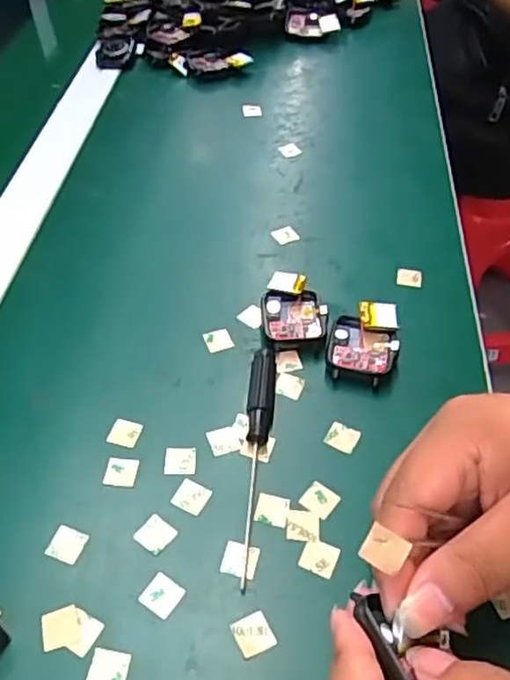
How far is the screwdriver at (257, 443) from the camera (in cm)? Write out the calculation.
Edge pixels: (260, 348), (246, 589)
Actual size across the line of sight ≈ 12.2 cm
Apparent size = √((260 − 246)² + (589 − 348)²) = 241 px
Focal length ≈ 650 px
Distance from the camera = focal length × actual size ÷ apparent size = 650 × 12.2 ÷ 241 = 32.9 cm
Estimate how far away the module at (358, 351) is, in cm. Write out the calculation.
Edge pixels: (374, 302), (374, 390)
Actual size across the line of sight ≈ 5.1 cm
Apparent size = 390 − 302 = 88 px
Distance from the camera = focal length × actual size ÷ apparent size = 650 × 5.1 ÷ 88 = 37.7 cm
